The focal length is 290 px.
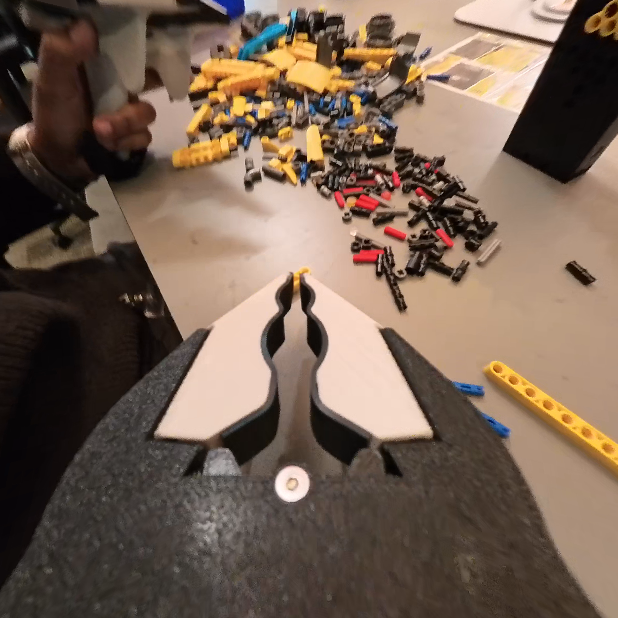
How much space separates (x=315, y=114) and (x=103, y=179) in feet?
3.371

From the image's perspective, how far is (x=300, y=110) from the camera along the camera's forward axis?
11.71 inches

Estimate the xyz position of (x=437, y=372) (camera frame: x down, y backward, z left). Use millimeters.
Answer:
(18, -82, -36)

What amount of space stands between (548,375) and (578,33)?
0.202 m

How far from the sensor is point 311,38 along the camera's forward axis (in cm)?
40.3

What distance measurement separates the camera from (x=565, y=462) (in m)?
0.132

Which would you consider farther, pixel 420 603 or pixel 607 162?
pixel 607 162

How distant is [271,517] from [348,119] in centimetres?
32.8

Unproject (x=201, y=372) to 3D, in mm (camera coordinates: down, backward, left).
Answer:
(18, -79, 30)

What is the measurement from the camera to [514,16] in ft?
1.183

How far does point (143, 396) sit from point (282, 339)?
5.6 cm

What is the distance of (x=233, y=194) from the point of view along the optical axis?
9.84 inches

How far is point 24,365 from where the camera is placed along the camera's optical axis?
14.7 centimetres

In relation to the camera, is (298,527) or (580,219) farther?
(580,219)

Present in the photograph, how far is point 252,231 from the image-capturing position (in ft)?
0.738

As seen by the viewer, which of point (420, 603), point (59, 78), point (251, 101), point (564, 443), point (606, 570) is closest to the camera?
point (420, 603)

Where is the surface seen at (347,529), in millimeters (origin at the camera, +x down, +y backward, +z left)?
(36, -47, -6)

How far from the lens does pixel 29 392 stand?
156mm

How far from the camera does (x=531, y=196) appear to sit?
21.4cm

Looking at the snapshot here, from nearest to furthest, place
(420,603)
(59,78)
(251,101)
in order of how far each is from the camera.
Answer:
(420,603) < (59,78) < (251,101)

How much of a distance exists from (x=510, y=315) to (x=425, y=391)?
128mm

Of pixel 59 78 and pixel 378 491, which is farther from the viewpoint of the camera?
pixel 59 78

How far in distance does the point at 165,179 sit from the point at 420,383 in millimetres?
297
